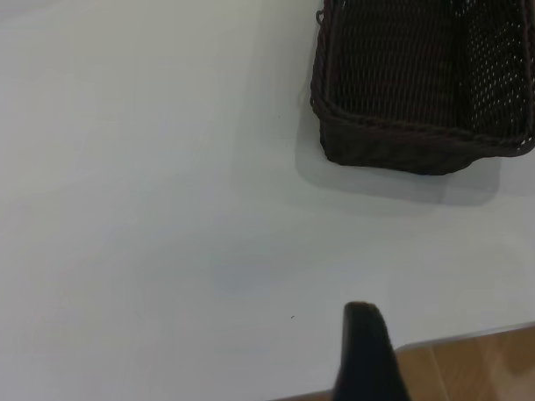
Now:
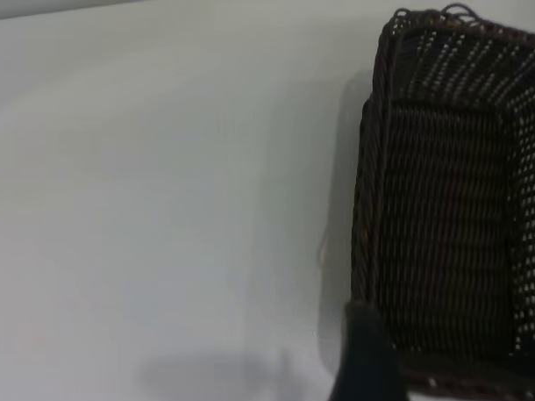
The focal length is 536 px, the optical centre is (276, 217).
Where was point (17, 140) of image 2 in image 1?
[66, 20]
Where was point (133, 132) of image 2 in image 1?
[157, 15]
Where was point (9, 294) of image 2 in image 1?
[51, 120]
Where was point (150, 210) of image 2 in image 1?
[167, 67]
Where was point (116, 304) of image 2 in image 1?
[135, 130]
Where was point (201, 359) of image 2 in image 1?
[202, 169]
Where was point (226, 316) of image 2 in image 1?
[225, 140]
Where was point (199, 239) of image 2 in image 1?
[205, 87]
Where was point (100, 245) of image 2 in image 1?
[125, 89]
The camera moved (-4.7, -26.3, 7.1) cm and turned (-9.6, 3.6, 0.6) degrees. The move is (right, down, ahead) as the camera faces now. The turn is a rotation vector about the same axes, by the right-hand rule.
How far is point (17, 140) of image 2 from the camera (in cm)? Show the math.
In image 1: (66, 20)
Lens distortion: small
With the camera's turn undone = (66, 20) rotated by (9.6, -3.6, -0.6) degrees = (4, -95)
Parallax in y = -95 − 140 = -235 px
Pixels from centre = -95 − 217 = -312 px
Depth = (focal length × move down − pixels from centre × move ahead) ÷ parallax = (536 × (-26.3) − (-312) × 7.1) ÷ (-235) = (-14096.8 − (-2215.2)) ÷ (-235) = -11881.6 ÷ (-235) = 50.6 cm
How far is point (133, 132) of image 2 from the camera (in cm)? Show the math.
In image 1: (157, 15)
Lens distortion: small
With the camera's turn undone = (157, 15) rotated by (9.6, -3.6, -0.6) degrees = (107, -99)
Parallax in y = -99 − 132 = -231 px
Pixels from centre = -99 − 217 = -316 px
Depth = (focal length × move down − pixels from centre × move ahead) ÷ parallax = (536 × (-26.3) − (-316) × 7.1) ÷ (-231) = (-14096.8 − (-2243.6)) ÷ (-231) = -11853.2 ÷ (-231) = 51.3 cm
